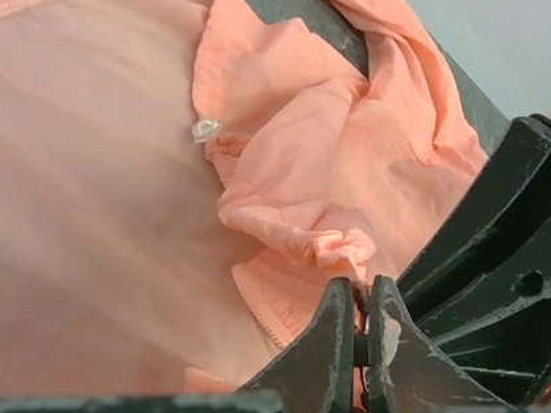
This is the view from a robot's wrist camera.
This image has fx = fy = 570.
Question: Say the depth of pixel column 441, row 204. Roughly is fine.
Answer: Maybe 44 cm.

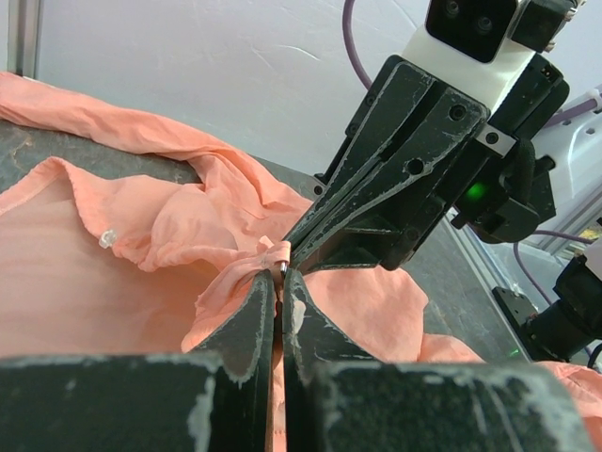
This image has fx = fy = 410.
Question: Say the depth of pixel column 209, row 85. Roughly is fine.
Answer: Maybe 60 cm.

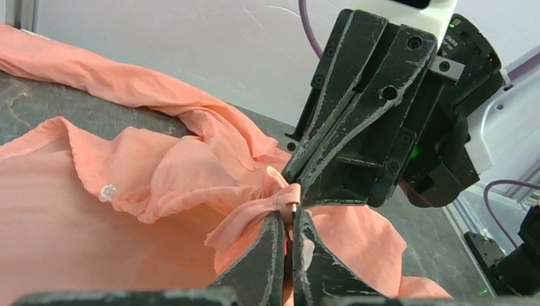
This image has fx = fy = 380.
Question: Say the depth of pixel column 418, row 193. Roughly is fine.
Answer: Maybe 32 cm.

